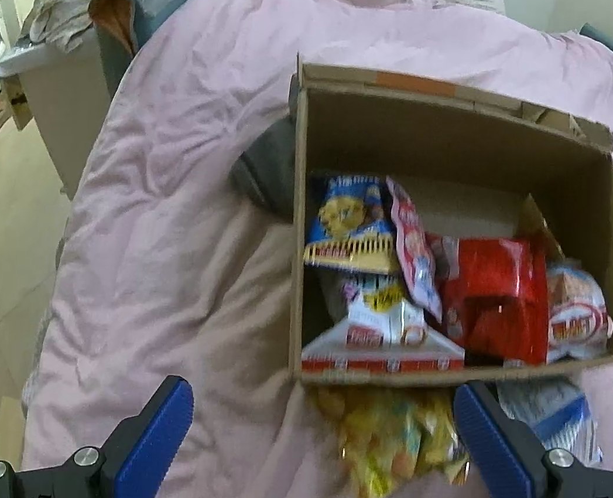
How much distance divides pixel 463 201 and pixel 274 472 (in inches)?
10.98

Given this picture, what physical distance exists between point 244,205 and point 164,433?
27.0 cm

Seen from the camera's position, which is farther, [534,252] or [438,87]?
[438,87]

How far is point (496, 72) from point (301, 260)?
68.3 cm

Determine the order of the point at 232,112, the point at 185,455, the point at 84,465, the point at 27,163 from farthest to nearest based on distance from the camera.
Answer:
1. the point at 27,163
2. the point at 232,112
3. the point at 185,455
4. the point at 84,465

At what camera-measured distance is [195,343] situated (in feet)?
0.82

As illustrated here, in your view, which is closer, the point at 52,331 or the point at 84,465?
the point at 84,465

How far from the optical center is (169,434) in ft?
0.29

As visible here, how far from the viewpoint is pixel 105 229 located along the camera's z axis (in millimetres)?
303

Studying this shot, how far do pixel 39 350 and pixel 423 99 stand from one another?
37.8 cm

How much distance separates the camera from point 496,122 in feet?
0.76

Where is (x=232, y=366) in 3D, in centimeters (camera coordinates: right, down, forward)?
(-5.2, 8.1, 24.0)

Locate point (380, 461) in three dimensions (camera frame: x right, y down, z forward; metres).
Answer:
(0.042, 0.119, 0.175)

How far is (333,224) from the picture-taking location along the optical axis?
0.26 metres

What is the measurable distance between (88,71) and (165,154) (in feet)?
1.42

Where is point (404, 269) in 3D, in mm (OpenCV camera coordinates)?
(63, 12, 225)

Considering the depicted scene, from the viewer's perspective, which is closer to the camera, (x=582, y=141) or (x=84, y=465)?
(x=84, y=465)

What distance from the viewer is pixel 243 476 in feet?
0.65

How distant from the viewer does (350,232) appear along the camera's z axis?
0.25 meters

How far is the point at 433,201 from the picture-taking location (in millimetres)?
313

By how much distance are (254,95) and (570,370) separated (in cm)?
46.2

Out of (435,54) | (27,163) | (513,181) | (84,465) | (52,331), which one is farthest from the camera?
(27,163)

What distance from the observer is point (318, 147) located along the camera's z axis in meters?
0.28
